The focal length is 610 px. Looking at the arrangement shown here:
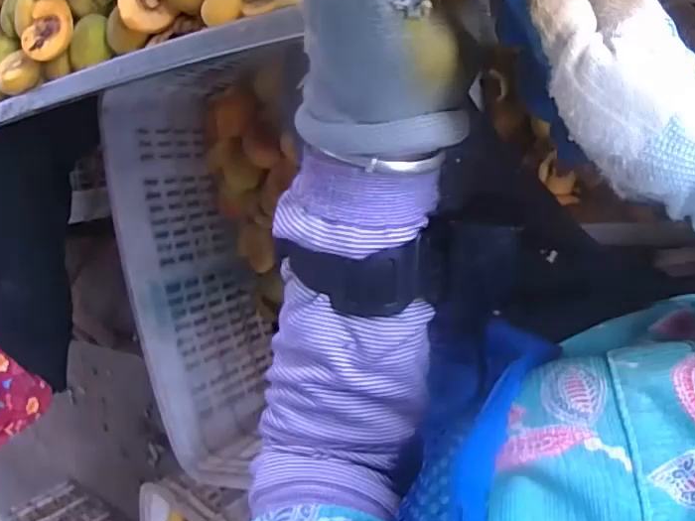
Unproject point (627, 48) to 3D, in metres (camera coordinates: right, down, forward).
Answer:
(0.096, -0.074, 0.187)

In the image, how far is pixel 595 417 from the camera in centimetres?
22.7

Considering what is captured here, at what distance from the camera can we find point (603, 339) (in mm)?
331

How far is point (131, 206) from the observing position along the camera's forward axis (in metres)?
0.777

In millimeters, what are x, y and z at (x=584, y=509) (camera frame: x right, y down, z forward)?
(81, 95, 200)

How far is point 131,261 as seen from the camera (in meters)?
0.765

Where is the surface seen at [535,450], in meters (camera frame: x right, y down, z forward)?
(0.071, 0.077, 0.227)

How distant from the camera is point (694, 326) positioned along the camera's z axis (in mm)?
301

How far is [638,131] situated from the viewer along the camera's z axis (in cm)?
19.3

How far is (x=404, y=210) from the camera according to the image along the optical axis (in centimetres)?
27.4

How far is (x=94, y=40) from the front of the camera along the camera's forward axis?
1.743 ft

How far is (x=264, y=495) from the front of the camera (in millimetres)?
302
